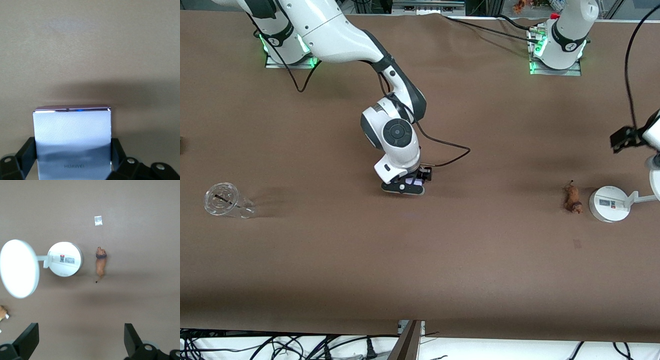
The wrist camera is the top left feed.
Euclidean the pale lavender phone at pixel <71, 140>–point <140, 41>	0.116 meters.
the pale lavender phone at pixel <71, 140> range from camera	0.137 meters.
lens-to-point <140, 41> distance	0.141 meters.
distance from camera to point <49, 28>	0.141 meters.
point <113, 71>–point <16, 132> distance	0.123 meters.
